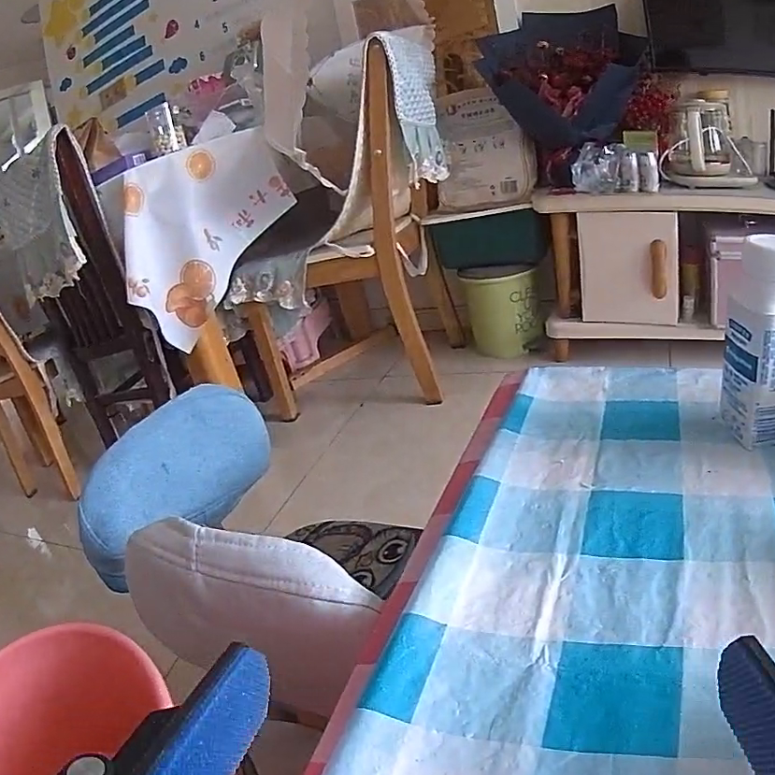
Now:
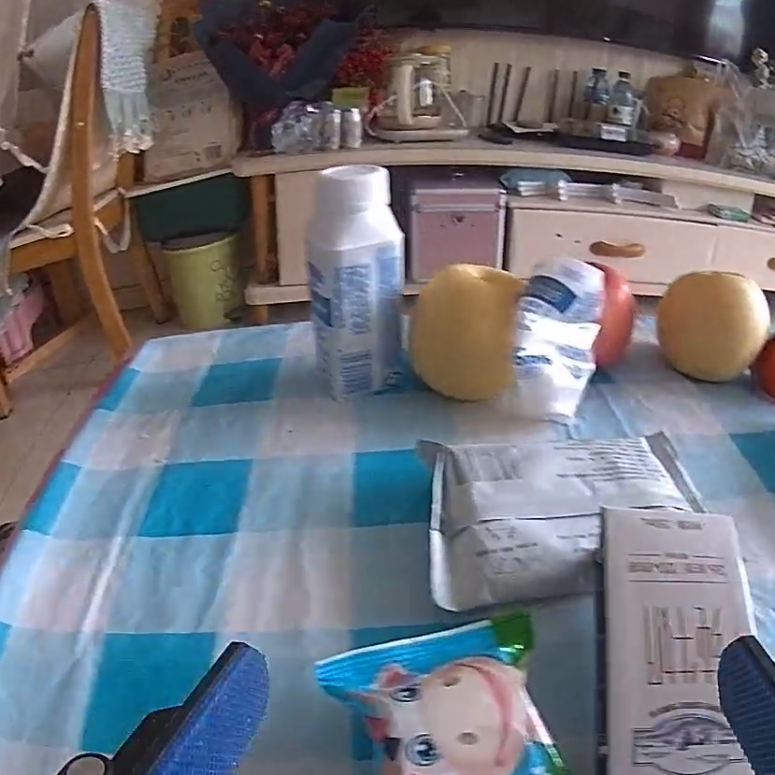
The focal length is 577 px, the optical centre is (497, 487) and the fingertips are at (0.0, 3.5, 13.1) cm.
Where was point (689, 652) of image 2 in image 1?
out of view
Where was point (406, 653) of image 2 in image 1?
out of view
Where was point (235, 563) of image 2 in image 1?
[689, 587]
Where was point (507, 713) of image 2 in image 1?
out of view
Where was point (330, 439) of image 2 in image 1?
[749, 483]
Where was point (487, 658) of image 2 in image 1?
out of view
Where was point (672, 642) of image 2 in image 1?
out of view
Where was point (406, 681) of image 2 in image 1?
out of view
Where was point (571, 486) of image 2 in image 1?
out of view
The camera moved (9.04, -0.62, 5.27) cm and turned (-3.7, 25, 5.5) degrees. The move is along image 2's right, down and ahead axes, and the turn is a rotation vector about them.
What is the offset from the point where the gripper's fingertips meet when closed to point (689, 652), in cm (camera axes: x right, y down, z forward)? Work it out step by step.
In image 1: out of view, so can't triangulate
Estimated depth ≈ 17.8 cm
Right of the camera ≈ 6.3 cm
Down from the camera ≈ 5.4 cm
From the fingertips = (right, down, depth) − fingertips = (6.3, 5.4, 17.8) − (0.0, 3.5, 13.1) = (6.3, 1.9, 4.7) cm
Between the fingers? no
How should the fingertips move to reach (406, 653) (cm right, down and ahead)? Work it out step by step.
In image 1: out of view, so can't triangulate
Estimated depth ≈ 18.5 cm
Right of the camera ≈ -3.0 cm
Down from the camera ≈ 5.5 cm
From the fingertips = (right, down, depth) − fingertips = (-3.0, 5.5, 18.5) − (0.0, 3.5, 13.1) = (-3.0, 2.0, 5.4) cm
Between the fingers? no
